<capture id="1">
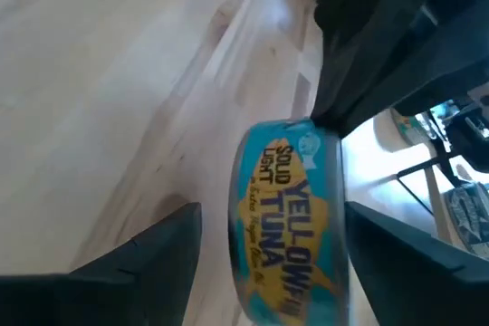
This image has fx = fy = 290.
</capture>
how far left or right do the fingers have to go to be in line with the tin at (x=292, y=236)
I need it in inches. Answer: Right: 0.1 inches.
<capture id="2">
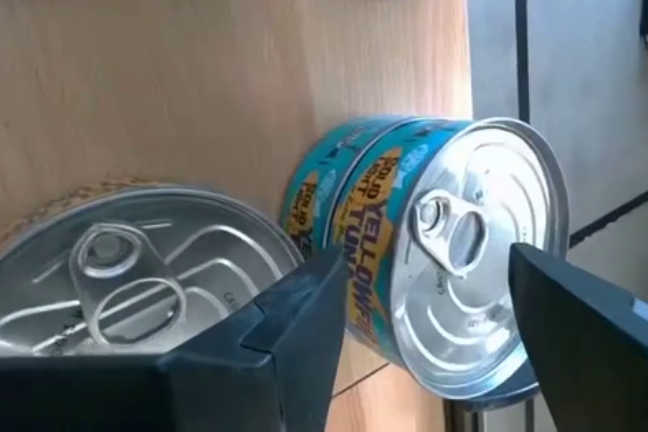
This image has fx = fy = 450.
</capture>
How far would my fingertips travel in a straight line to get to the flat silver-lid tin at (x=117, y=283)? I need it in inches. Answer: 2.9 inches.
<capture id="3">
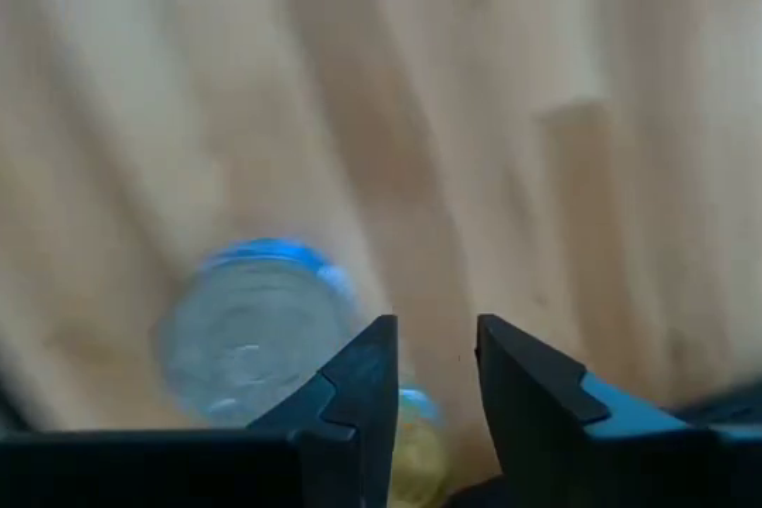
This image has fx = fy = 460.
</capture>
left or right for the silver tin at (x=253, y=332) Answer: Left.
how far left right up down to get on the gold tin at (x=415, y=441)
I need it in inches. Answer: Left: 0.2 inches, down: 4.5 inches.
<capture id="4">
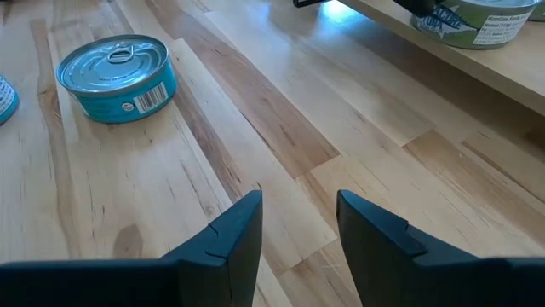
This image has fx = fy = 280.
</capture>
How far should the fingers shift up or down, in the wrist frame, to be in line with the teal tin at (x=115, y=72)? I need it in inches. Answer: Up: 1.6 inches.
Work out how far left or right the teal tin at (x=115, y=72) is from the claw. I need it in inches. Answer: Left: 5.4 inches.
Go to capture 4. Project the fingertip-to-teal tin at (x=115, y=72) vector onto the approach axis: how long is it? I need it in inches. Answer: 4.9 inches.
